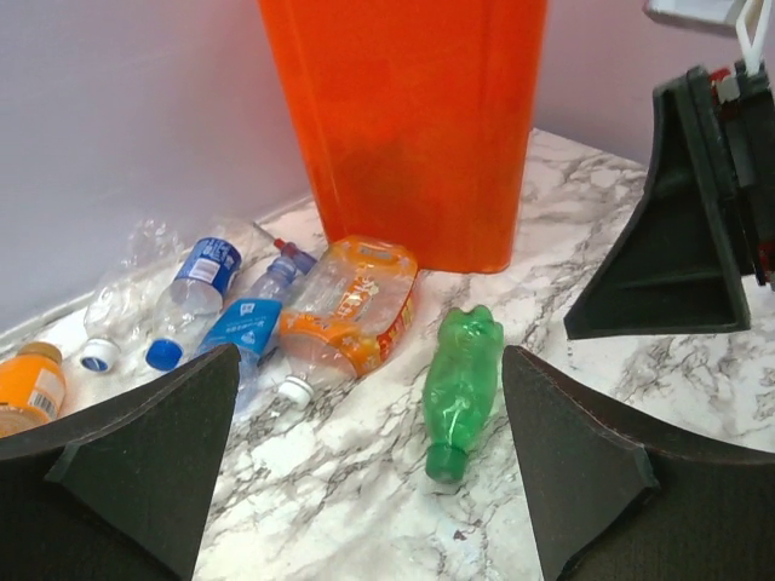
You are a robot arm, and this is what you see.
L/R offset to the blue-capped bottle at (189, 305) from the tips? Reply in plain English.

214 mm to the left, more or less.

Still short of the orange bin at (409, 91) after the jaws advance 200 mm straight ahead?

yep

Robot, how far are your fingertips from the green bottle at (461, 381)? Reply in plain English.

Around 243 mm, I'd say.

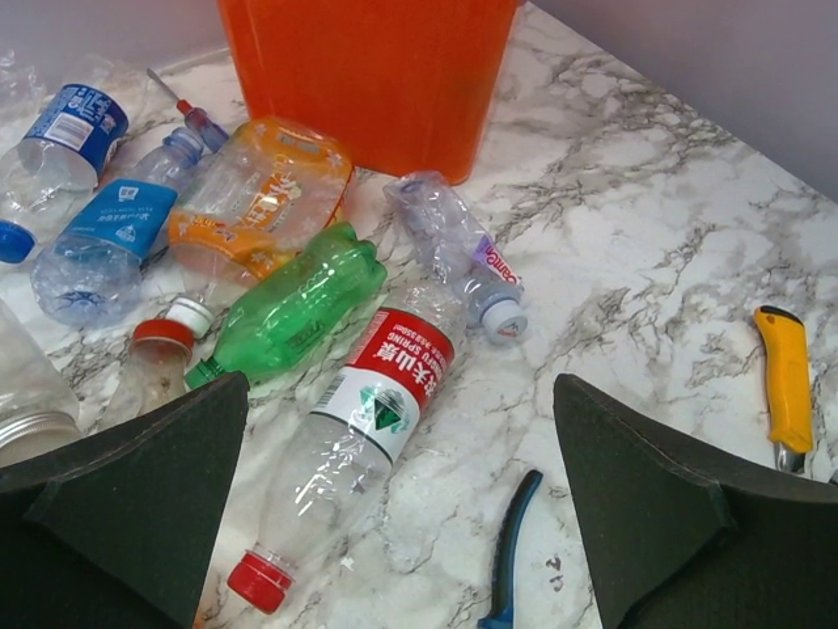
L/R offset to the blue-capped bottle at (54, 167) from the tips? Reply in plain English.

290 mm to the left, more or less.

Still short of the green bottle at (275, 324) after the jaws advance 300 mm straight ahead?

nope

